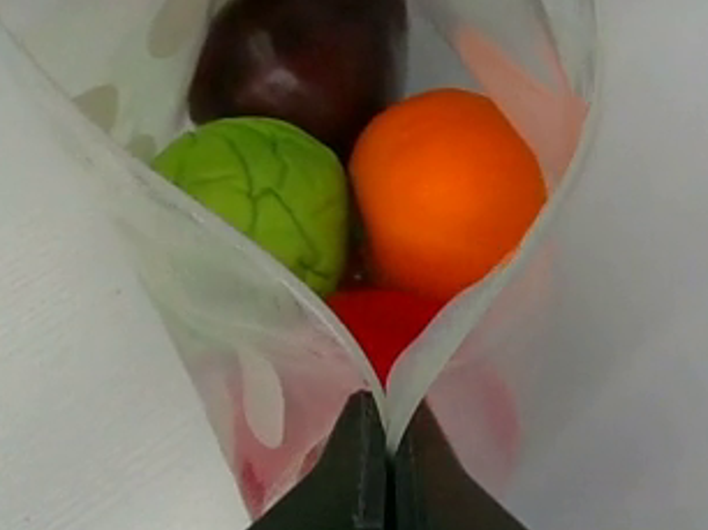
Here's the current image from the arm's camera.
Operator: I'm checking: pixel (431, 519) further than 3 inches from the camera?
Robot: Yes.
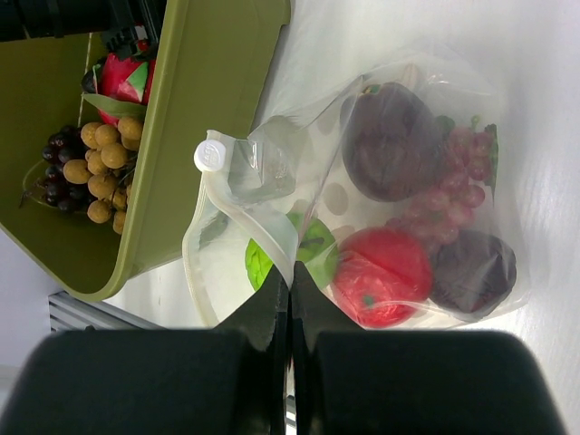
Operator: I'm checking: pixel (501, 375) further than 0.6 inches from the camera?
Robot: Yes.
